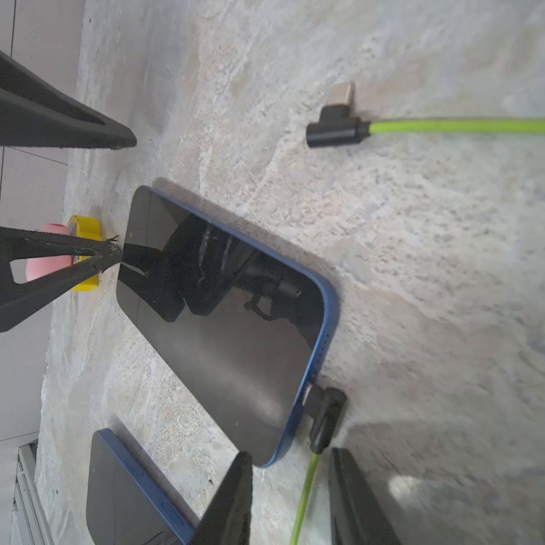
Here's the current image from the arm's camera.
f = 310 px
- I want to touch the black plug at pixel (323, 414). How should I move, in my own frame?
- 0.5 cm to the right, 1.1 cm up and 0.8 cm forward
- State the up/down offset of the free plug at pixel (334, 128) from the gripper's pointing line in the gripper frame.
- 8.7 cm up
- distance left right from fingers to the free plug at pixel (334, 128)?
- 0.8 cm to the right
